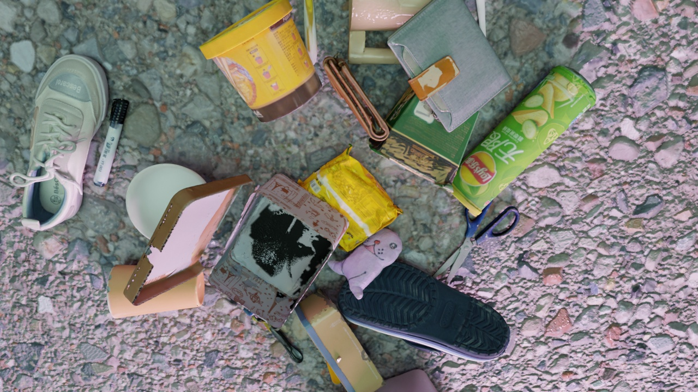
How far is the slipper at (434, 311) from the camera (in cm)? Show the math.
Edge pixels: (342, 285), (509, 337)
Actual size across the line of sight ≈ 26.3 cm
Size in pixels = √((509 - 342)² + (337 - 285)²) = 175 px
Focal length ≈ 500 px
Distance = focal length × actual size / size in pixels = 500 × 26.3 / 175 = 75.1 cm
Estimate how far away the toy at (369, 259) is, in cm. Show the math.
Edge pixels: (346, 279), (398, 235)
Actual size across the line of sight ≈ 9.8 cm
Size in pixels = √((398 - 346)² + (279 - 235)²) = 68 px
Distance = focal length × actual size / size in pixels = 500 × 9.8 / 68 = 72.1 cm
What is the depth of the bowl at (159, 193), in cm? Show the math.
Edge pixels: (192, 170), (135, 227)
Actual size across the line of sight ≈ 11.2 cm
Size in pixels = √((192 - 135)² + (227 - 170)²) = 81 px
Distance = focal length × actual size / size in pixels = 500 × 11.2 / 81 = 69.1 cm
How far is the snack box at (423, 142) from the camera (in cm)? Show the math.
Edge pixels: (369, 138), (454, 177)
Actual size across the line of sight ≈ 12.0 cm
Size in pixels = √((454 - 369)² + (177 - 138)²) = 94 px
Distance = focal length × actual size / size in pixels = 500 × 12.0 / 94 = 63.8 cm
